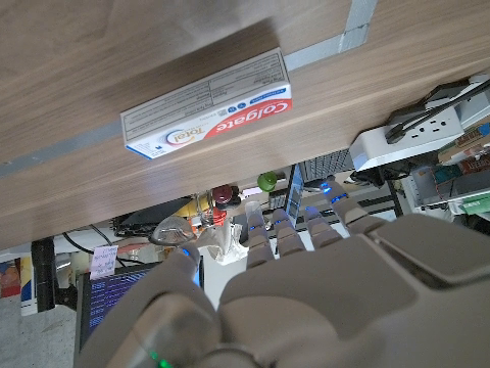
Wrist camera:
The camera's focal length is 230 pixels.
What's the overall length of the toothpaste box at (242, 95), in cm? about 13.9 cm
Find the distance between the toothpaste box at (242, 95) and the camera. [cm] about 17.0 cm
